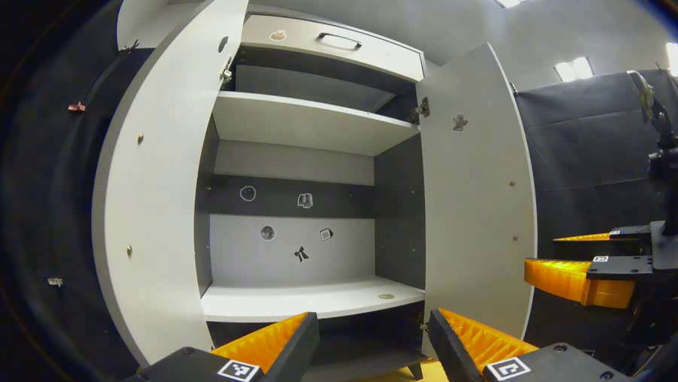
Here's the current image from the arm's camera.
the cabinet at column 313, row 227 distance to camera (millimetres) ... 686
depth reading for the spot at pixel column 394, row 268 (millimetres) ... 627
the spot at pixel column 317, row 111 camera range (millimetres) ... 498
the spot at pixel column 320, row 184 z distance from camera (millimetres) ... 715
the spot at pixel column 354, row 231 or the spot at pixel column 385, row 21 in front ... spot at pixel column 354, row 231
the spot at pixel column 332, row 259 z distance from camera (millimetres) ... 687
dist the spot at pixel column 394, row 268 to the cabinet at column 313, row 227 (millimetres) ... 268
